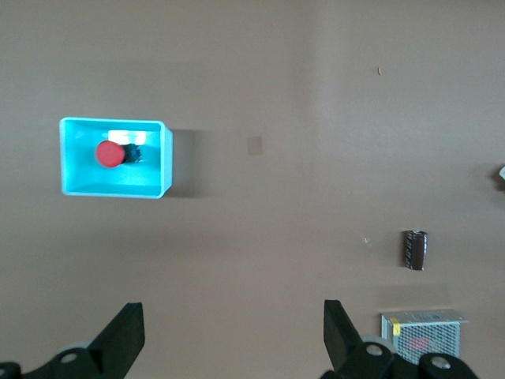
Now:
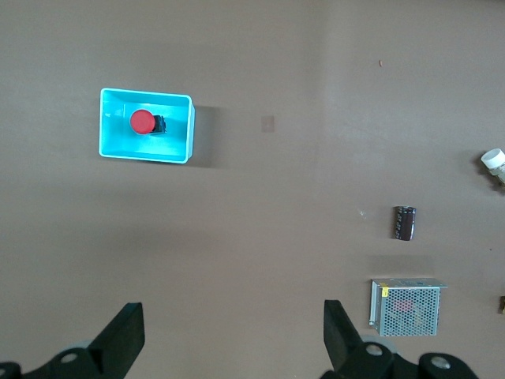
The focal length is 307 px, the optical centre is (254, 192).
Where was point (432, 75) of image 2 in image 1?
[439, 81]
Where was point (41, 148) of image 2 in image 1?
[4, 184]
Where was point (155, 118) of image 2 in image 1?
[125, 147]
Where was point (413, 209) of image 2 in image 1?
[424, 234]
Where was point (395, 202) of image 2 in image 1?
[403, 226]
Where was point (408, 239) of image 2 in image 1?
[420, 268]
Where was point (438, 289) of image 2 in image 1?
[457, 324]
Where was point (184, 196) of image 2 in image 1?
[165, 230]
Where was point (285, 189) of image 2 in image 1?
[278, 217]
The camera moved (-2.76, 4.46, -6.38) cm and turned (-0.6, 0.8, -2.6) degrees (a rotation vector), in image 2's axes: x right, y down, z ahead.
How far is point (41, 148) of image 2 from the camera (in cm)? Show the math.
In image 1: (4, 184)
Lens distortion: small
With the camera's turn undone = (4, 184) rotated by (0.6, -0.8, 2.6) degrees = (-3, 169)
Disparity in x = -3 − 41 = -44 px
Pixels from centre = -3 − 254 = -257 px
Depth = (focal length × move right − pixels from centre × move ahead) ÷ disparity = (307 × (-2.76) − (-257) × (-6.38)) ÷ (-44) = (-847.32 − 1639.66) ÷ (-44) = -2486.98 ÷ (-44) = 56.5 cm
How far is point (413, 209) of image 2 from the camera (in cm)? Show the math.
In image 1: (424, 234)
Lens distortion: small
With the camera's turn undone = (424, 234) rotated by (0.6, -0.8, 2.6) degrees = (416, 238)
Disparity in y = 238 − 209 = 29 px
Pixels from centre = 238 − 192 = 46 px
Depth = (focal length × move down − pixels from centre × move ahead) ÷ disparity = (307 × 4.46 − 46 × (-6.38)) ÷ 29 = (1369.22 − (-293.48)) ÷ 29 = 1662.7 ÷ 29 = 57.3 cm
